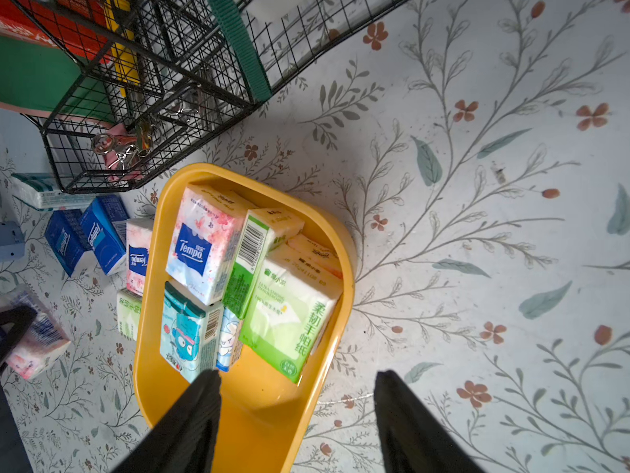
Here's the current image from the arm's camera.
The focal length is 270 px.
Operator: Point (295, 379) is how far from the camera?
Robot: It's about 18.9 cm away.
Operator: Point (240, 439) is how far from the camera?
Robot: It's about 26.0 cm away.
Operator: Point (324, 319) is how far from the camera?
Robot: It's about 17.2 cm away.
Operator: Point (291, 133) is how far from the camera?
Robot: It's about 23.1 cm away.
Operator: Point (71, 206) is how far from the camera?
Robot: It's about 29.4 cm away.
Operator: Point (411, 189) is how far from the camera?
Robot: It's about 20.4 cm away.
